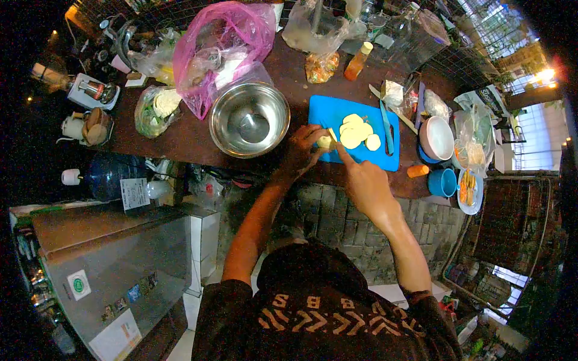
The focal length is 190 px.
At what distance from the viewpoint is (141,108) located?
40.3cm

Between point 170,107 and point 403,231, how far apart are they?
68.0 cm

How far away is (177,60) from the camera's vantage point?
350 millimetres

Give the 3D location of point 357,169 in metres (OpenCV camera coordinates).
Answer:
(0.123, -0.032, 0.327)

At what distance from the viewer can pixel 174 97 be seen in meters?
0.44

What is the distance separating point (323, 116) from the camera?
49.3 cm

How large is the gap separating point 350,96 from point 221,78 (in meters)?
0.39

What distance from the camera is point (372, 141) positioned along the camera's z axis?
47.9 cm

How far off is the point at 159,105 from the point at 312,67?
1.564 ft

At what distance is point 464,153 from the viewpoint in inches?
19.42

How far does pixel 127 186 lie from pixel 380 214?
1047 mm

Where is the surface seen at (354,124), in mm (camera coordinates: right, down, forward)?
(171, -167, 463)

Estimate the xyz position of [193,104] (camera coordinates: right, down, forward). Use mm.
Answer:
(-272, -225, 424)

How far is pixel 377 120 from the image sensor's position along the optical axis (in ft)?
1.66

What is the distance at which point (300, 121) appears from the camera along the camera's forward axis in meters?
0.50

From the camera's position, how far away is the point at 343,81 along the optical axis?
501 mm
